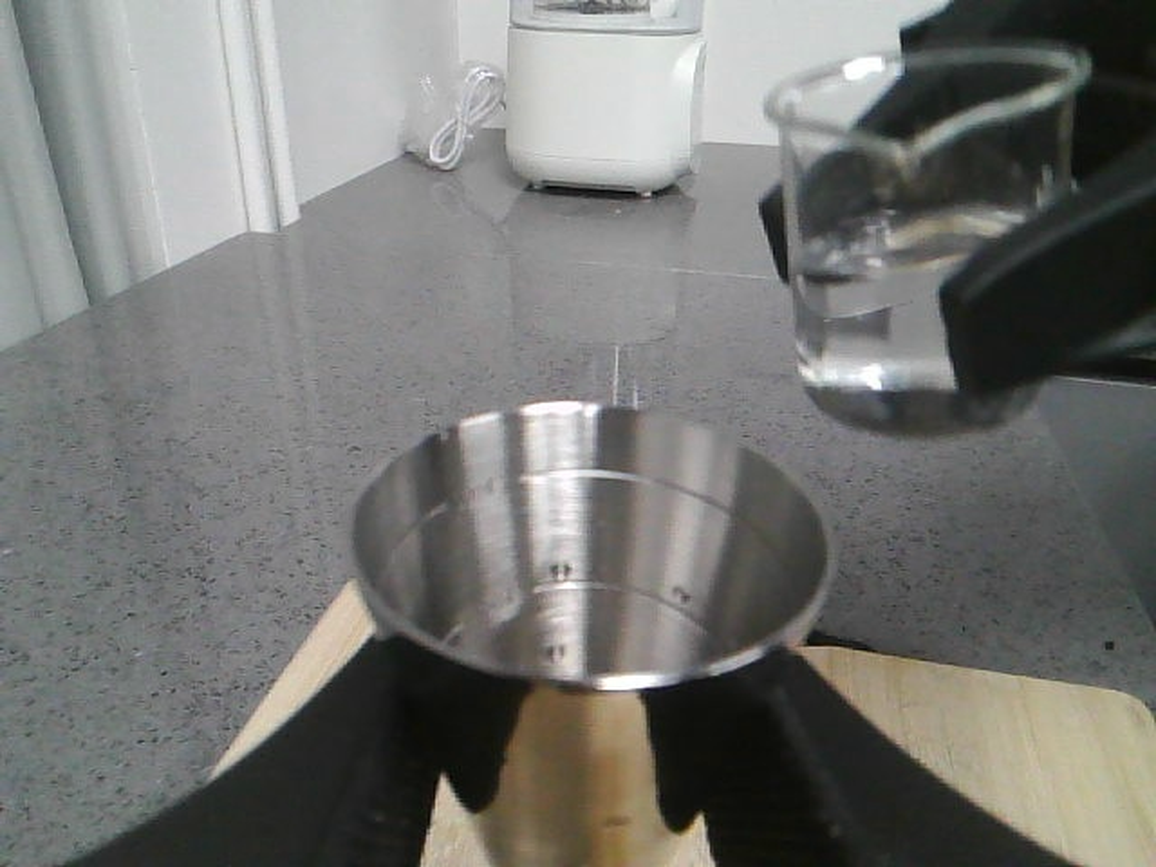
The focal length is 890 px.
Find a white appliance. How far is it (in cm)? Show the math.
Location: (605, 89)
Opposite edges: (504, 98), (698, 98)
Size in the image = 698 - 504 = 194 px
Real size: about 20.7 cm
Distance = focal length * real size / size in the image = 890 * 20.7 / 194 = 95.0 cm
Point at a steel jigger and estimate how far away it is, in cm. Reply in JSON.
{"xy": [595, 544], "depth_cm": 11.1}
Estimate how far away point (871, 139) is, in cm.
12.8
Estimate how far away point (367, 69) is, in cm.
99.8
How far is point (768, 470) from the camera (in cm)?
9.6
